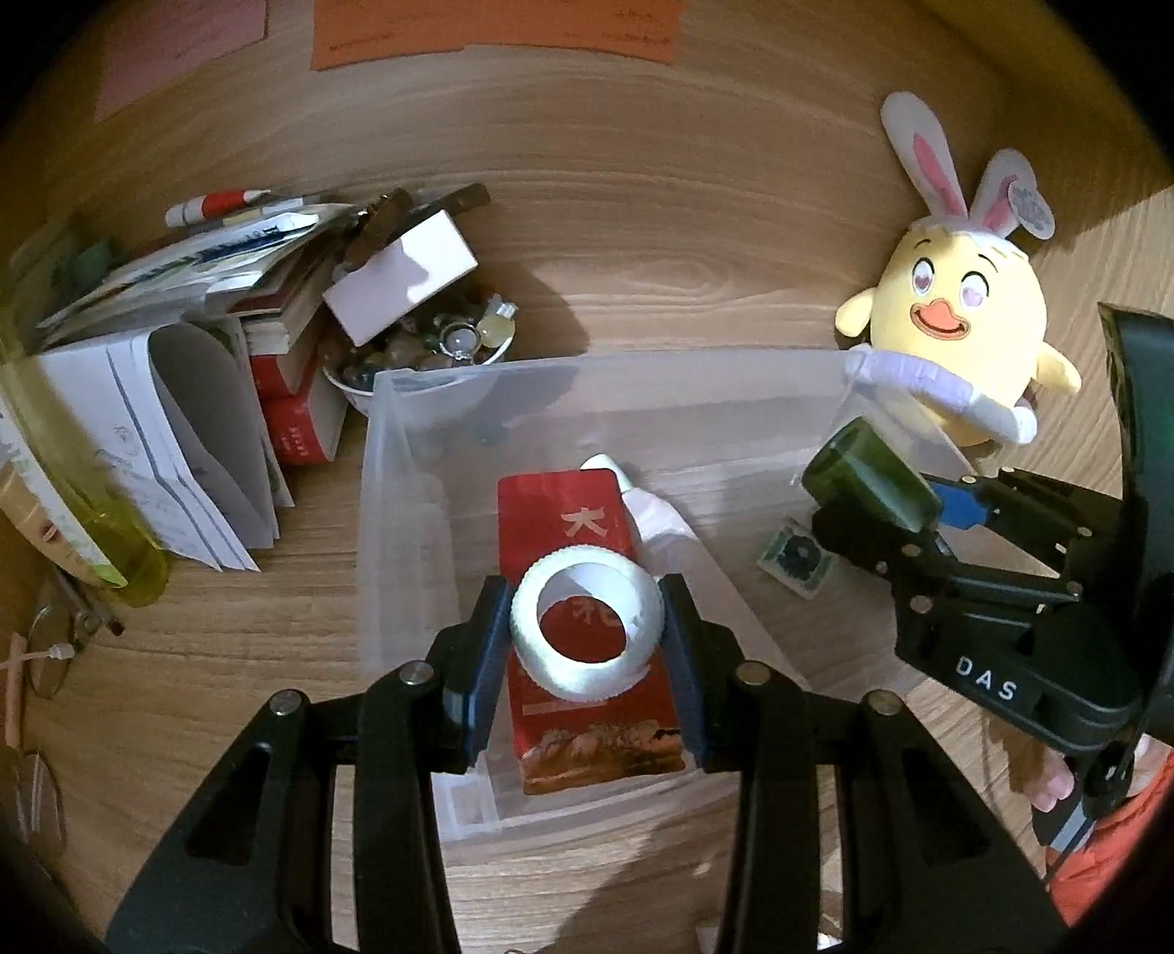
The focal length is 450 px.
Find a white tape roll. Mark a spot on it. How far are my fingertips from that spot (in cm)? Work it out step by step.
Where the fingertips would meet: at (586, 592), depth ≈ 13.1 cm
White tape roll: at (572, 571), depth ≈ 11.6 cm
Forward = object depth - fingertip depth = 11.6 - 13.1 = -1.5 cm
Right of the fingertips ≈ -0.4 cm
Down from the fingertips ≈ -1.0 cm
Total distance = sqrt(forward^2 + right^2 + down^2) = sqrt((-1.5)^2 + (-0.4)^2 + (-1.0)^2) = 1.8 cm
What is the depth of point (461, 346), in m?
0.214
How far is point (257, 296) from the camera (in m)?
0.135
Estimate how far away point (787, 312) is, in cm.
33.2
